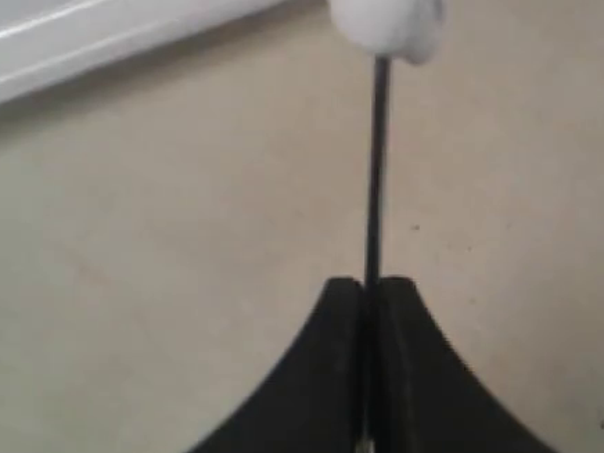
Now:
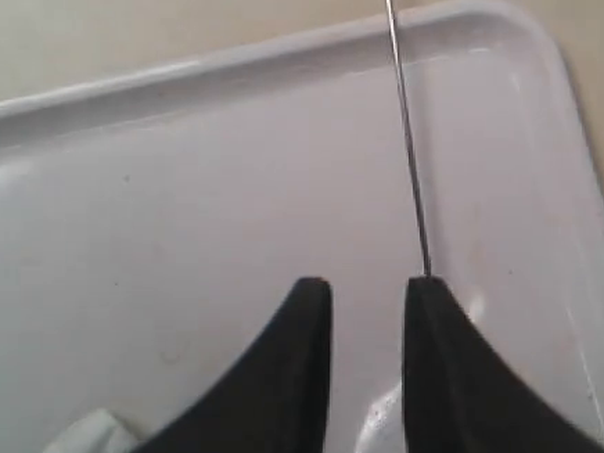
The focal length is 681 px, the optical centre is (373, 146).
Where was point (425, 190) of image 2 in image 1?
out of view
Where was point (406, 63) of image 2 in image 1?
out of view
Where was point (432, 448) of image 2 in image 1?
on the gripper
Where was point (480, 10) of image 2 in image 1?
out of view
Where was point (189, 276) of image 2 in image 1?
out of view
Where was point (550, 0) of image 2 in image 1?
out of view
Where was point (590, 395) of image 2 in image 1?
out of view
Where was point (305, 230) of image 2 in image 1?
out of view
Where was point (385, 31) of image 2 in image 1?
out of view
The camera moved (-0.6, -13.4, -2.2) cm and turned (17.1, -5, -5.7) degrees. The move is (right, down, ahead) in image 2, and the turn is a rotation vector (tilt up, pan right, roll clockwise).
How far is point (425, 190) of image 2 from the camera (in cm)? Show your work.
Match in image 1: out of view, so can't triangulate
Depth by eye ≈ 24.9 cm
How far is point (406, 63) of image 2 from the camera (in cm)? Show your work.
Match in image 1: out of view, so can't triangulate
Depth by eye ≈ 25.5 cm
